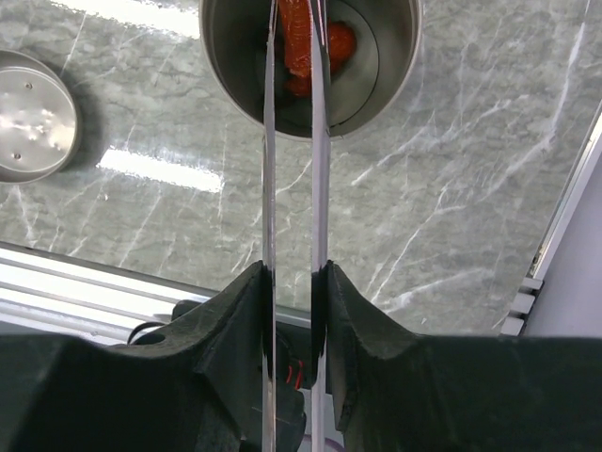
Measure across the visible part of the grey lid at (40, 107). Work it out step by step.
True span: about 10.2 cm
Endpoints: (40, 62), (40, 178)
Span in the image = 178 - 62 = 116 px
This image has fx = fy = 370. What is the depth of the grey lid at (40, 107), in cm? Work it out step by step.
Depth = focal length * true span / span in the image = 370 * 10.2 / 116 = 32.5 cm
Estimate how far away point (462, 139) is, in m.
0.331
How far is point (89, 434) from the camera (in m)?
0.036
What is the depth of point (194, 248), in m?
0.373
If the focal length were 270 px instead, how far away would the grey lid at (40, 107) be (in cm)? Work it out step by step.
Depth = focal length * true span / span in the image = 270 * 10.2 / 116 = 23.7 cm
